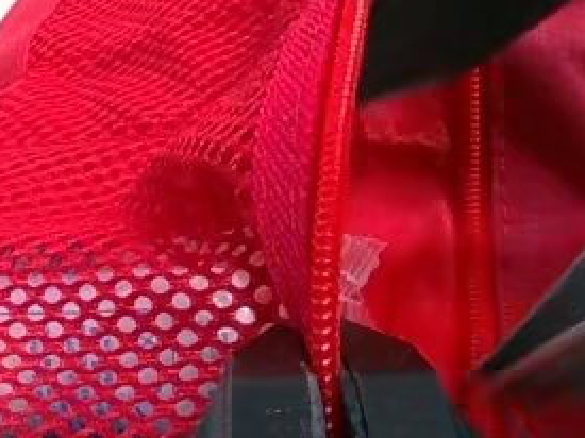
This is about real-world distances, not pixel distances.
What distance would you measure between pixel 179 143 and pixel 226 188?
0.060ft

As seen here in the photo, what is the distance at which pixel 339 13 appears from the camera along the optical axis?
0.107m

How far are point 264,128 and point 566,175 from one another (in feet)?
0.218

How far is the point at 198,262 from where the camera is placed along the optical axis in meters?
0.118

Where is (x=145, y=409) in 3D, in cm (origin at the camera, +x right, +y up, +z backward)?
(-1.9, -2.4, -10.4)

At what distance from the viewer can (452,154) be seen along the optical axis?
0.154 meters

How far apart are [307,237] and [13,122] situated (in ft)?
0.336

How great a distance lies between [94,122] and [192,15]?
3.2 centimetres

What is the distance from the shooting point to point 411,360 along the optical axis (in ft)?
0.251

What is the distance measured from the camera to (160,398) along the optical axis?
10.5 cm

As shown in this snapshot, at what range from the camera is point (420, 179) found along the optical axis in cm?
15.3

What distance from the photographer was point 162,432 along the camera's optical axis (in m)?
0.101

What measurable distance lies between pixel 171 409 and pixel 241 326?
0.56 inches

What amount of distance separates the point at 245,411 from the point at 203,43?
4.27 inches

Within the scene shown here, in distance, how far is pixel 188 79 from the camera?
159 millimetres

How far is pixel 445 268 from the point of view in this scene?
14.0 cm

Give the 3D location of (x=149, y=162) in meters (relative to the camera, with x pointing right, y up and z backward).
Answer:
(-0.023, 0.009, -0.135)

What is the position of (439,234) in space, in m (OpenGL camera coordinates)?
(0.025, -0.003, -0.145)
